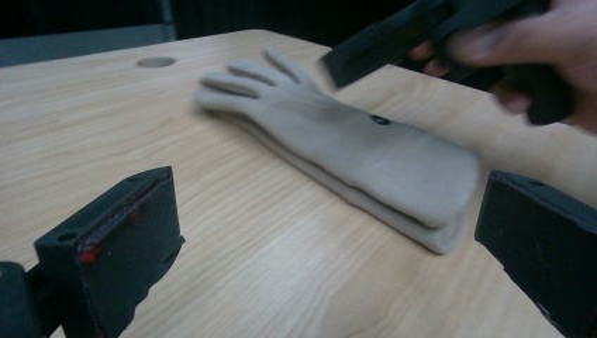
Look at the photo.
Prompt: Which one is closer up, the point at (x=556, y=273) or the point at (x=525, y=13)?
a: the point at (x=525, y=13)
b: the point at (x=556, y=273)
Response: b

Prompt: Depth ordering question: the point at (x=449, y=210) in front of the point at (x=24, y=66) relative to the camera?
a: Yes
b: No
Response: a

Prompt: Okay, the point at (x=396, y=321) versus the point at (x=358, y=265): which one's closer to the camera?
a: the point at (x=396, y=321)
b: the point at (x=358, y=265)
Response: a

Prompt: What's the range from the camera to the point at (x=492, y=280)?
a: 15.4 cm
b: 7.9 cm
Response: a

Prompt: Distance from the point at (x=556, y=273) to the point at (x=525, y=13)?
a: 15.1 cm
b: 6.4 cm
c: 9.8 cm
Response: a

Prompt: If you stretched a string from the point at (x=24, y=66) straight to the point at (x=449, y=210), how long would it be?
a: 48.8 cm
b: 248.5 cm
c: 144.4 cm
d: 83.9 cm
Response: a

